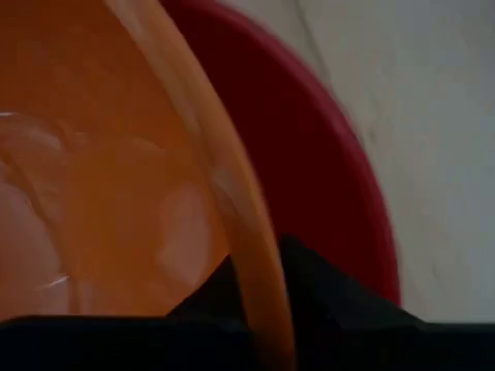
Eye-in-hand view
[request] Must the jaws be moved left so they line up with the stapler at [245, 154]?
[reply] There isn't a stapler in this view.
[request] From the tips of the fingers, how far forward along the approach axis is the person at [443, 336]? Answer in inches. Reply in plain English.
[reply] No person in view, so I can't say.
[request] How far is the red bowl at [314, 177] from my fingertips? Answer in inches. Reply in plain English.
[reply] The separation between the fingertips and the red bowl at [314, 177] measures 1.5 inches.
